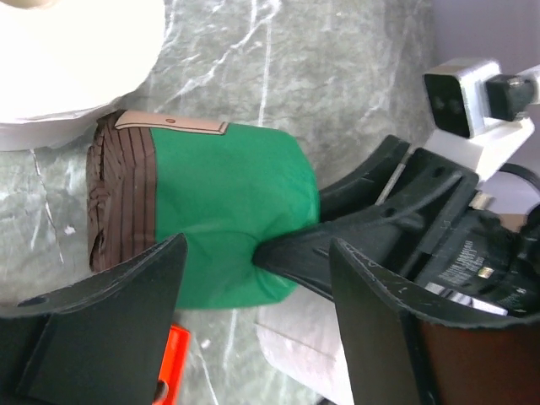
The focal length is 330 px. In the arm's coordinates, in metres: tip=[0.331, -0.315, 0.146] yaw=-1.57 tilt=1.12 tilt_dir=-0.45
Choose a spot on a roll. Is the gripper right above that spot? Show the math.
Roll: at (224, 198)
Going straight down, the gripper lands at: (218, 240)
Gap right in the image ≈ 0.000 m
Gap up in the image ≈ 0.022 m
Image right, in the arm's axes = (cos(yaw), sin(yaw)) = (cos(-1.57), sin(-1.57)) = (0.001, -1.000)
Image up, in the arm's axes = (-sin(yaw), cos(yaw)) = (1.000, 0.001)
Move = gap right × image right + gap up × image up = 0.000 × (0.001, -1.000) + 0.022 × (1.000, 0.001) = (0.022, 0.000) m
Goal = tip + move = (0.331, -0.315) + (0.022, 0.000) = (0.353, -0.315) m
Distance to move = √(0.022² + 0.000²) = 0.022 m
Lined up (within 0.02 m)? 0.022 ≥ 0.02, so no
